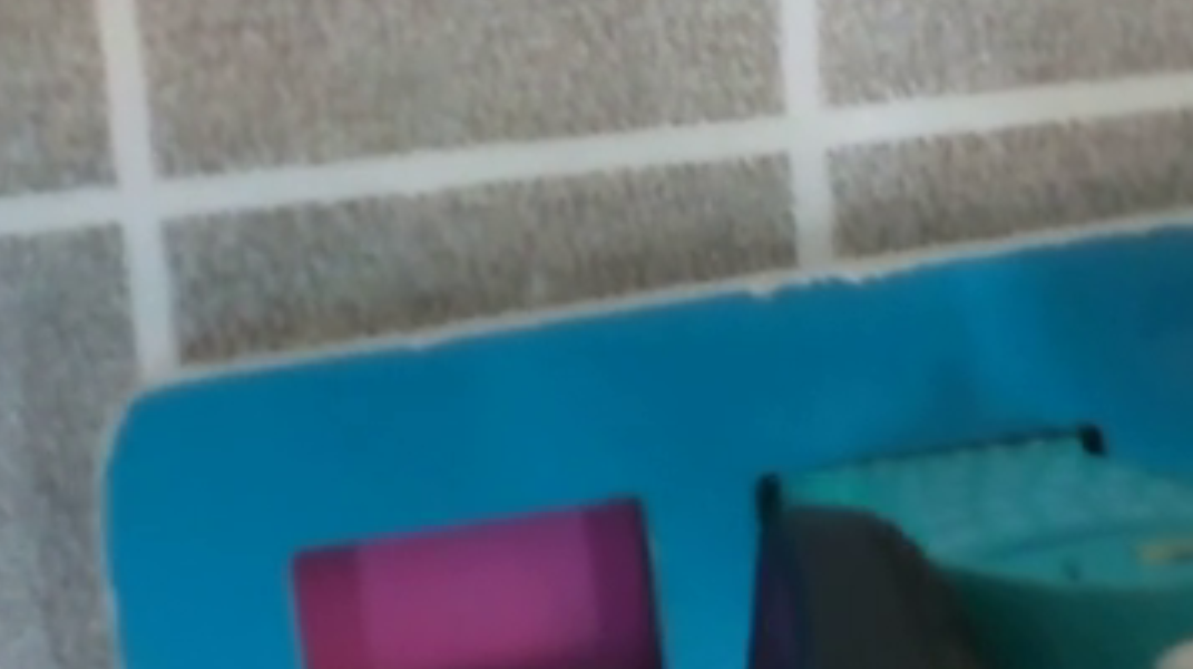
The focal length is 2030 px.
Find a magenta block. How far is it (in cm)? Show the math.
Pixel: (469, 617)
Endpoints: (303, 651), (649, 593)
Apparent span = √((649 − 303)² + (651 − 593)²) = 351 px
Physical span ≈ 2.5 cm
Distance from the camera = focal length × physical span / apparent span = 2030 × 2.5 / 351 = 14.5 cm
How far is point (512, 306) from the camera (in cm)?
14.8
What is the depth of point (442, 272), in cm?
14.7
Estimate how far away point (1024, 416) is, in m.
0.146
